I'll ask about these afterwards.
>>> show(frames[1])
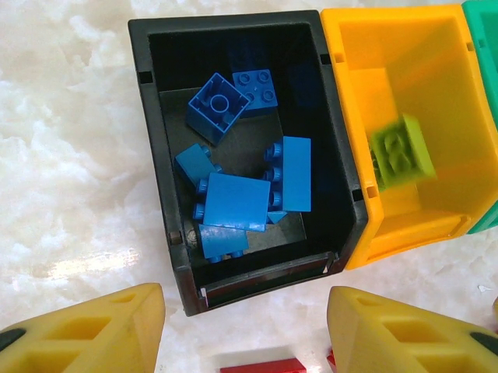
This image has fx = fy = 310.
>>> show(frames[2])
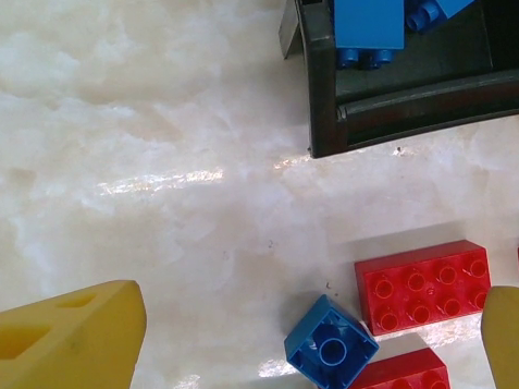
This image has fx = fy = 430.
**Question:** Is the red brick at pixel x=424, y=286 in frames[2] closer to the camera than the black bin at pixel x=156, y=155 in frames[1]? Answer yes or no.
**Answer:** no

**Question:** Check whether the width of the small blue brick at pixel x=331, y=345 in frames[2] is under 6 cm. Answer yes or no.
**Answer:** yes

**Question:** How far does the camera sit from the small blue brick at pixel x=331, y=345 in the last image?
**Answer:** approximately 20.6 cm

